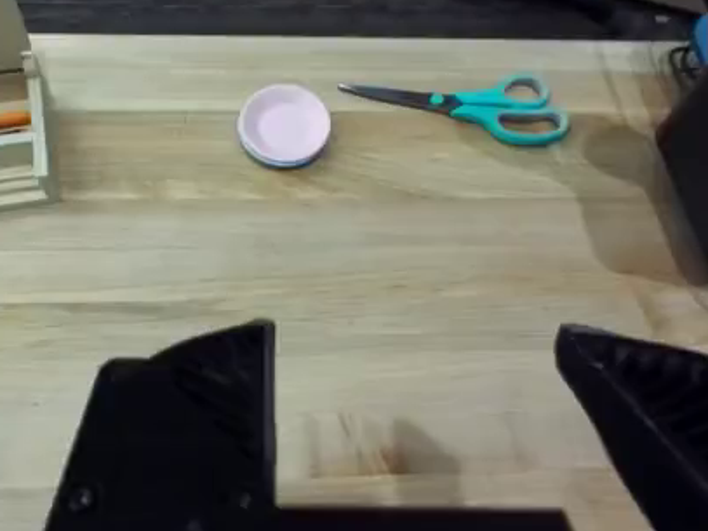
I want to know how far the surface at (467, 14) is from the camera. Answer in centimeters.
Approximately 194.0 centimeters.
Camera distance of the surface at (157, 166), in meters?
It's 0.537 meters away.
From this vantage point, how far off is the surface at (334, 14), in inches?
73.5 inches or so.
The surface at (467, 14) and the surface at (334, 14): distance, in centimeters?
It's about 39.2 centimeters.
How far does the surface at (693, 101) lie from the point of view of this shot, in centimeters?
Roughly 52.8 centimeters from the viewpoint.
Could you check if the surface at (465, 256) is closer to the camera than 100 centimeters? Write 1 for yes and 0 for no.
1
